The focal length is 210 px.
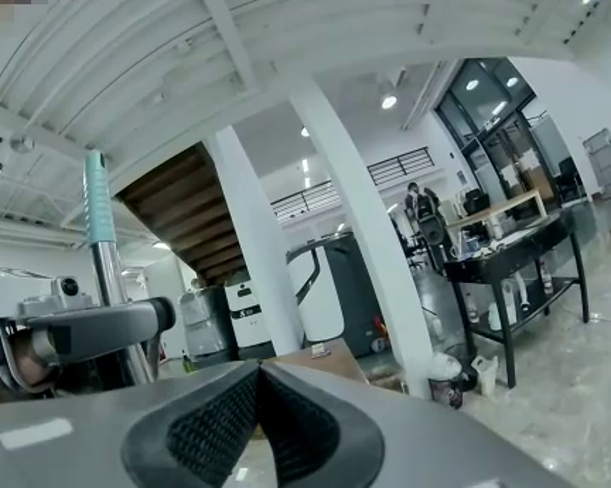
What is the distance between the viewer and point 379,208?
139.7 cm

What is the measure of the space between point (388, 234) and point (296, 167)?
6.573 meters

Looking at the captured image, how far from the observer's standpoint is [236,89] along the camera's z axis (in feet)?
5.136

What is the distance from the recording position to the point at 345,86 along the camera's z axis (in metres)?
5.062

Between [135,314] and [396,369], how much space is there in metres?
1.672

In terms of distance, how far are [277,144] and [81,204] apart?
542.1 cm

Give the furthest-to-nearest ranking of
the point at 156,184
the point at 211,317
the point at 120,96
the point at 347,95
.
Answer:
the point at 347,95 > the point at 211,317 > the point at 156,184 > the point at 120,96

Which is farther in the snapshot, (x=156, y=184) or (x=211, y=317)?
(x=211, y=317)

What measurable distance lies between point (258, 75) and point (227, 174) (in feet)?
2.981

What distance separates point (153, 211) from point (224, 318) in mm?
1753

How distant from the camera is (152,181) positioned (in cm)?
200.8

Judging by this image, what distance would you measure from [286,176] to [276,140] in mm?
1646

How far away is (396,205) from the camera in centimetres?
720.3

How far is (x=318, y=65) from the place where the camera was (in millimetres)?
1567

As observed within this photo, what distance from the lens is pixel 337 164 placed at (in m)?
1.445

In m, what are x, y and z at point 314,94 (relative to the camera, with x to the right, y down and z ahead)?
(0.112, -1.183, 1.531)

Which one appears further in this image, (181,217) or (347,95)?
(347,95)

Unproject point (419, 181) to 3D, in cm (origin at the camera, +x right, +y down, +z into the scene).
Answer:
(391.9, -210.8, 701.9)

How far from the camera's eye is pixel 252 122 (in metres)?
4.724

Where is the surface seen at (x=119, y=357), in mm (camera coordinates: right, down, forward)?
(-132, 83, 106)

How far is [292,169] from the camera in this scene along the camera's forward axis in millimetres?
7347

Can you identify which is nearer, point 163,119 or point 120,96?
point 120,96

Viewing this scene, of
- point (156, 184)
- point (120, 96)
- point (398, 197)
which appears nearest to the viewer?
point (120, 96)
